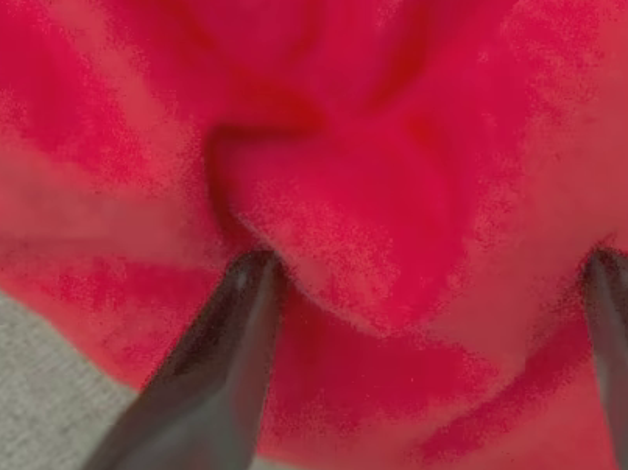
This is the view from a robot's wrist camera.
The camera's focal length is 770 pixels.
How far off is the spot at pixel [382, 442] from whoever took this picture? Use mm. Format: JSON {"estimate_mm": 124}
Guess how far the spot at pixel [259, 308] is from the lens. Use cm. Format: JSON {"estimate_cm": 9.9}
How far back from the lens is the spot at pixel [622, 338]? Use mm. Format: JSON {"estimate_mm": 84}
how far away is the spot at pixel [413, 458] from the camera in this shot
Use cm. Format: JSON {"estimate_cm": 12.5}
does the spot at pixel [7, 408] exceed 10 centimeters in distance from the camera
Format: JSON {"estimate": true}
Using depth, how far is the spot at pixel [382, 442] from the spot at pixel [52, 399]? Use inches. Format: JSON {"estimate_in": 2.5}
